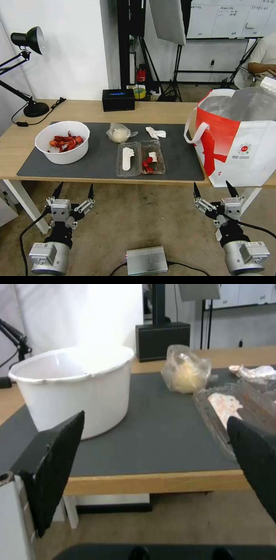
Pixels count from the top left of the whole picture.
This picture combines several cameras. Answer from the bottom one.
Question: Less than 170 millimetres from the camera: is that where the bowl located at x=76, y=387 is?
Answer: No

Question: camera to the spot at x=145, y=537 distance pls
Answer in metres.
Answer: 1.015 metres

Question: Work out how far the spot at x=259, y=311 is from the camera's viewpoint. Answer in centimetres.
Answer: 299.0 centimetres

